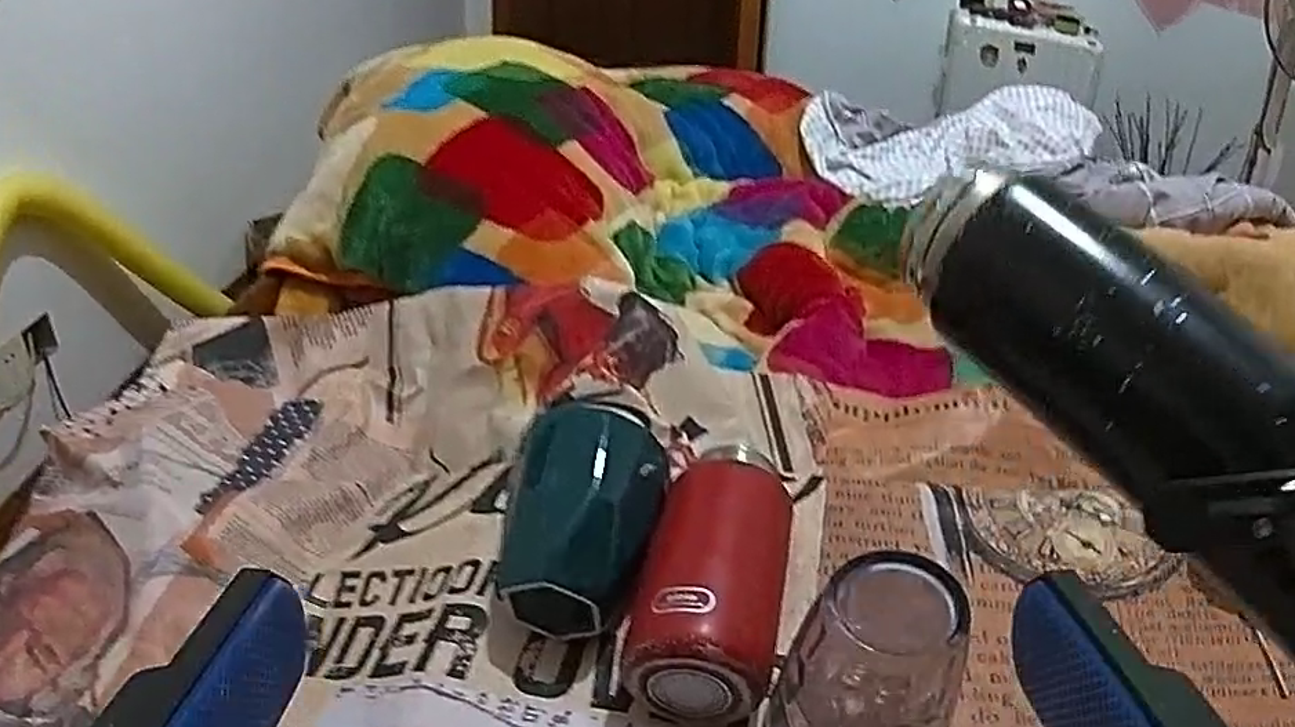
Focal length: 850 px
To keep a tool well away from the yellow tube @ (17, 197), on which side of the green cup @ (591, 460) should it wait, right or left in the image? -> right
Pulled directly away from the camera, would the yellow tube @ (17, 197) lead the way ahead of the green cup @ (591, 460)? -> yes
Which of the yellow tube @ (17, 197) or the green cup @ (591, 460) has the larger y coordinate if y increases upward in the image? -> the yellow tube
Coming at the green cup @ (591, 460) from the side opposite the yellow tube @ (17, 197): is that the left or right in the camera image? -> right
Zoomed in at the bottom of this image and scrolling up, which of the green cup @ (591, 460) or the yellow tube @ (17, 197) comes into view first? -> the green cup
